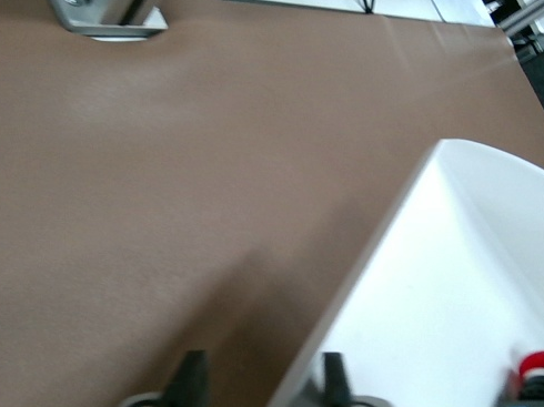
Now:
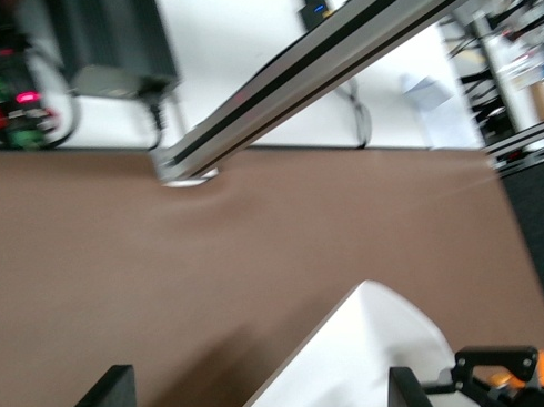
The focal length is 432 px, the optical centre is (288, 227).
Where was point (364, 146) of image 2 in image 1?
[369, 13]
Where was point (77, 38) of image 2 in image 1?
out of view
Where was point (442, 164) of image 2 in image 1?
[459, 41]
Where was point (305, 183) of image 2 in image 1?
[303, 52]
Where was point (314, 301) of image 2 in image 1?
[346, 210]
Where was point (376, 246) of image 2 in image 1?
[409, 136]
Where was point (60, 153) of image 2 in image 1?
out of view
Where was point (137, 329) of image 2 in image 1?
[60, 281]
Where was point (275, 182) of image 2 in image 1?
[261, 48]
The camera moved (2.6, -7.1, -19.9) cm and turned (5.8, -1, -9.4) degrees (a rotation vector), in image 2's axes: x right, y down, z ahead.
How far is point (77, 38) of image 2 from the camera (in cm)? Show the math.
Same point in image 1: out of view, so can't triangulate
Depth: about 43.8 cm
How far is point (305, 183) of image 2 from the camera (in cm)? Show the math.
Same point in image 1: (303, 52)
Lens distortion: small
Corrected for the turn = (303, 52) rotated by (-5.8, 1, 9.4) degrees = (334, 106)
Parallax in y = 106 - 183 = -77 px
Pixels from centre = 106 - 227 = -121 px
Depth = (focal length * move down - pixels from centre * move ahead) / parallax = (432 * (-7.1) - (-121) * (-19.9)) / (-77) = (-3067.2 - 2407.9) / (-77) = -5475.1 / (-77) = 71.1 cm
